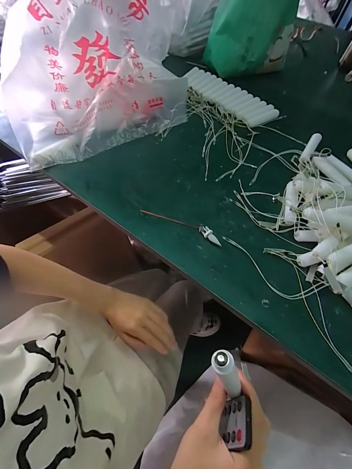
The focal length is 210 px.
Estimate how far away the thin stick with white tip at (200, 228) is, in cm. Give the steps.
Edges: (140, 209), (221, 244)
Physical size ≈ 13.9 cm
Size in pixels = √((221 − 140)² + (244 − 209)²) = 88 px
Distance from the camera = focal length × physical size ÷ size in pixels = 210 × 13.9 ÷ 88 = 33.2 cm
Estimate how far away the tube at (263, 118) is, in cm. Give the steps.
Edges: (248, 125), (279, 112)
Physical size ≈ 7.8 cm
Size in pixels = √((279 − 248)² + (125 − 112)²) = 34 px
Distance from the camera = focal length × physical size ÷ size in pixels = 210 × 7.8 ÷ 34 = 48.2 cm
